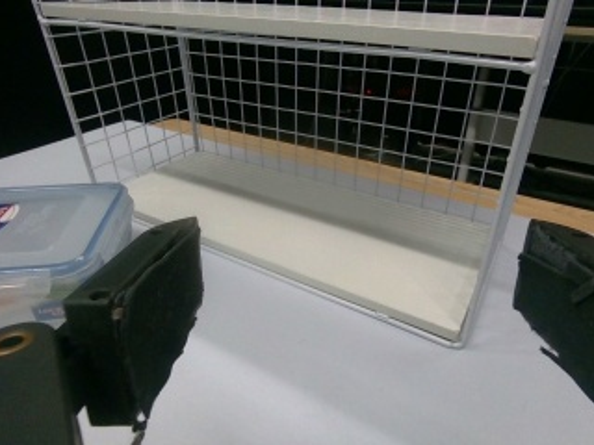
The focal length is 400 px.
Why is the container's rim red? It isn't red; the rim is blue.
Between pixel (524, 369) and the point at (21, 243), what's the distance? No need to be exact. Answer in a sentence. I'd say 35 cm.
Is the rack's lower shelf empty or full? Empty
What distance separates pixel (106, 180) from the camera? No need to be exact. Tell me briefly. 52 cm.
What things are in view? Wire rack, plastic container, table, black gripper fingers
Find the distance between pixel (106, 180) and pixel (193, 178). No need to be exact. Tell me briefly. About 12 cm apart.
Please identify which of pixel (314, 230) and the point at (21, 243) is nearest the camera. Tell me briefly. Closer: the point at (21, 243)
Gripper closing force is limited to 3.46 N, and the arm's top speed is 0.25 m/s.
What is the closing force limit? 3.46 N
